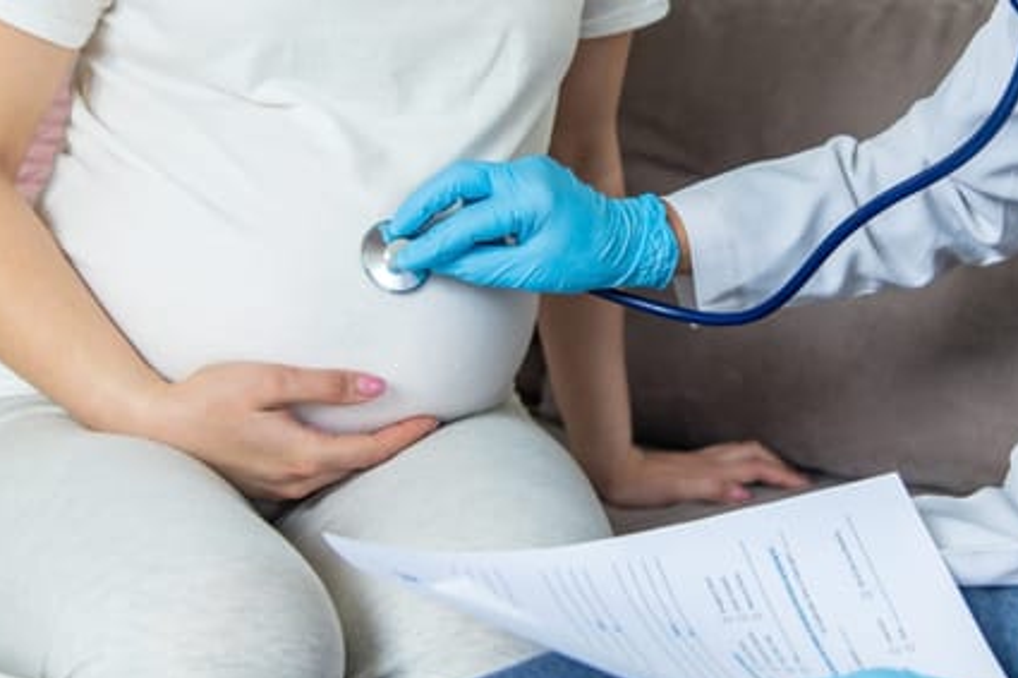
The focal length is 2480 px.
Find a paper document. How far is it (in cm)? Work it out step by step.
Location: (726, 595)
Edges: (334, 547), (961, 600)
Span in pixels = √((961 - 334)² + (600 - 547)²) = 629 px
Real span ≈ 29.5 cm
Distance from the camera = focal length · real span / span in pixels = 2480 · 29.5 / 629 = 116.3 cm
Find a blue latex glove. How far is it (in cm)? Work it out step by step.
Location: (532, 231)
Edges: (394, 216), (676, 245)
Span in pixels = √((676 - 394)² + (245 - 216)²) = 283 px
Real span ≈ 15.3 cm
Distance from the camera = focal length · real span / span in pixels = 2480 · 15.3 / 283 = 134.1 cm
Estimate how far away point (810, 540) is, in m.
1.203
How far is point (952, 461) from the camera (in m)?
1.628
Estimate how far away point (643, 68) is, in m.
1.707
